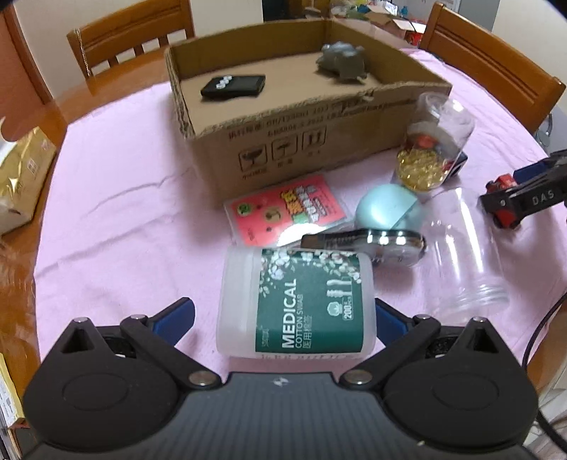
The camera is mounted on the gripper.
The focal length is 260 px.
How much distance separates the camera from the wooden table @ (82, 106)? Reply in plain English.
Around 33.0 cm.
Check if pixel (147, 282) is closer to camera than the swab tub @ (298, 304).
No.
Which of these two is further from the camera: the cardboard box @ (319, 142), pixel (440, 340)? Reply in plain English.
My answer is the cardboard box @ (319, 142).
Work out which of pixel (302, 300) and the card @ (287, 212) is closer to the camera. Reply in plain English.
I'd say pixel (302, 300).
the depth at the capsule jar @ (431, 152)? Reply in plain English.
15.7 cm or so.
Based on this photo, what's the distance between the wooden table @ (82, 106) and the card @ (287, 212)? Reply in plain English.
Around 44.7 cm, point to point.
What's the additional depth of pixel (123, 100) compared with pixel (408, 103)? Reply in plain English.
Pixel (123, 100) sits 12.7 cm further back.
